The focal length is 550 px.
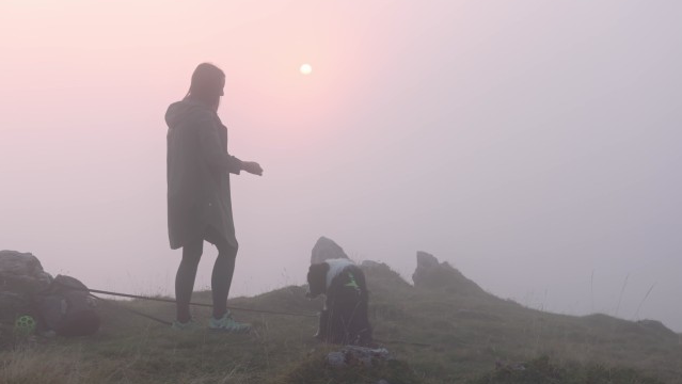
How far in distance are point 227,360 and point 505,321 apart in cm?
616

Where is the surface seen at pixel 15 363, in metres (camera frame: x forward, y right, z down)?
(3.32, -1.96, 1.03)

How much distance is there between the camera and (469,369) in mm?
5026

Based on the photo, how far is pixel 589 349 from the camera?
7.06 meters

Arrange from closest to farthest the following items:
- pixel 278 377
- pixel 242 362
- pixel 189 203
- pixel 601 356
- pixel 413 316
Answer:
pixel 278 377 → pixel 242 362 → pixel 189 203 → pixel 601 356 → pixel 413 316

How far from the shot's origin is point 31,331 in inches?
207

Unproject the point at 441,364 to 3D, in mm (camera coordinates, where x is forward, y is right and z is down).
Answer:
(5074, 925, 1590)

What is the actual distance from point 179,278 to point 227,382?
2.10 meters

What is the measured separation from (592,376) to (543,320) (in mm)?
7186

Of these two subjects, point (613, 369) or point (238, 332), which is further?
point (238, 332)

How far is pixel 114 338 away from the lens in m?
5.52

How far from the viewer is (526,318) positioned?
10.2m

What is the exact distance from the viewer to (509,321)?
30.5 feet

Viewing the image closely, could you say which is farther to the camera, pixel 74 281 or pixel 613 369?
pixel 74 281

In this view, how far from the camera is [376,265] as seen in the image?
48.7 feet

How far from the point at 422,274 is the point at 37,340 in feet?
37.3

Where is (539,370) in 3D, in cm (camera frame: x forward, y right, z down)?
(356, 129, 116)

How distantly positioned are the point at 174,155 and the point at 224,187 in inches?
23.4

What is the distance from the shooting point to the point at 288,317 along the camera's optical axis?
25.6 feet

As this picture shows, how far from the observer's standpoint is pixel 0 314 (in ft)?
18.6

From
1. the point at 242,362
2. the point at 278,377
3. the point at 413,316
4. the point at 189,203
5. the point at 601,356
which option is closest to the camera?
the point at 278,377

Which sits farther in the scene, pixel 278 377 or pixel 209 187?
pixel 209 187

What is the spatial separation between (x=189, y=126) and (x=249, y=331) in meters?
2.14
